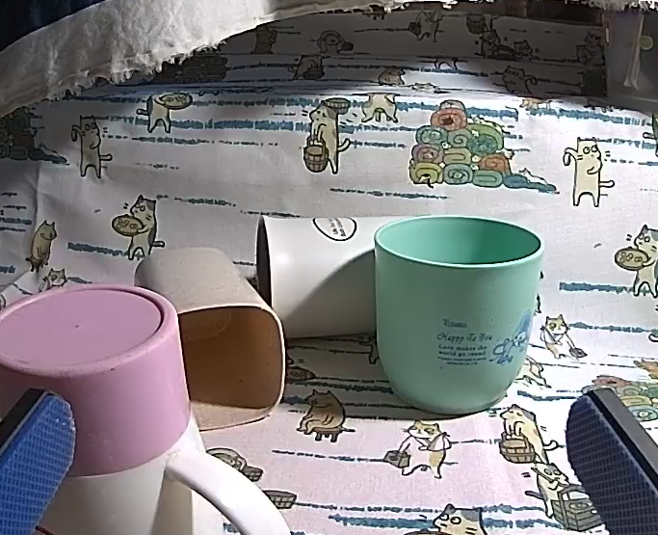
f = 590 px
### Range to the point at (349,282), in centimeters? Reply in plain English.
Somewhere near 35.3 centimetres.

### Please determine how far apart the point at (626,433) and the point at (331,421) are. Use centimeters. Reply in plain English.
Around 22.7 centimetres.

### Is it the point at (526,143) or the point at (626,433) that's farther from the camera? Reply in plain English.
The point at (526,143) is farther.

